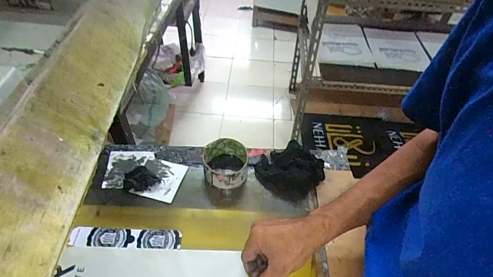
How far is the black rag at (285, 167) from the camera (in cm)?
56.5
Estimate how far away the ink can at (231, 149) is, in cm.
55.3
